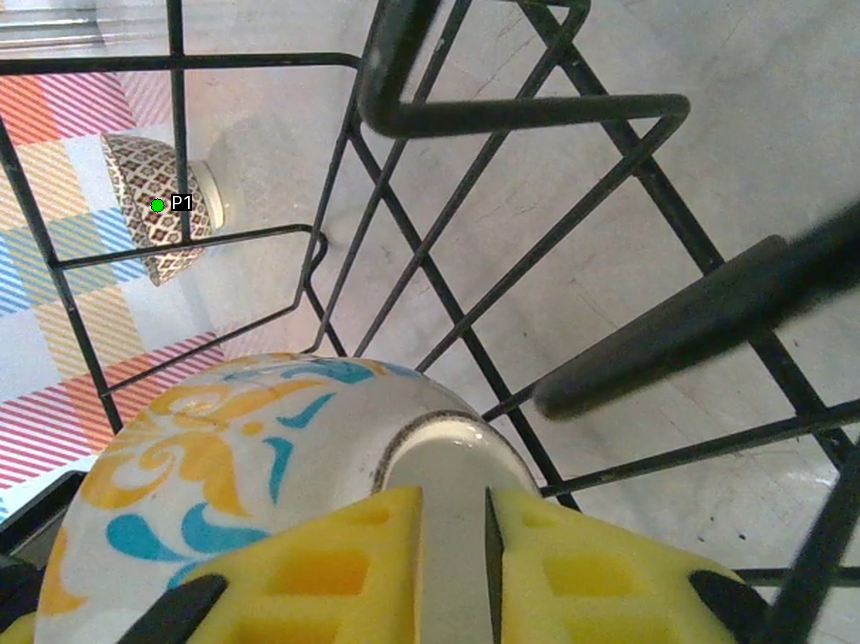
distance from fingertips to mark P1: 0.368m
